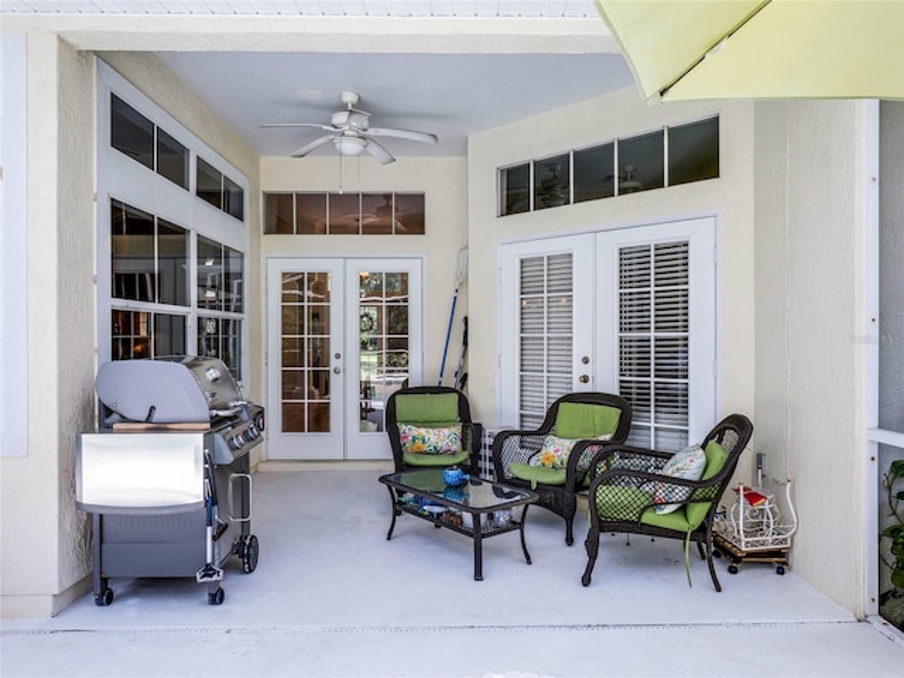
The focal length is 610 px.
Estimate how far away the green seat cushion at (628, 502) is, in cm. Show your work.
Edge pixels: (595, 501), (653, 501)
Real size ~ 31.3 cm
Size in pixels = 653 - 595 = 58 px
Depth = focal length * real size / size in pixels = 610 * 31.3 / 58 = 329.2 cm
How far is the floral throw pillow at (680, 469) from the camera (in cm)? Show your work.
Edge pixels: (701, 447), (654, 511)
Real size ~ 42.8 cm
Size in pixels = sqrt((701 - 654)**2 + (511 - 447)**2) = 79 px
Depth = focal length * real size / size in pixels = 610 * 42.8 / 79 = 330.5 cm
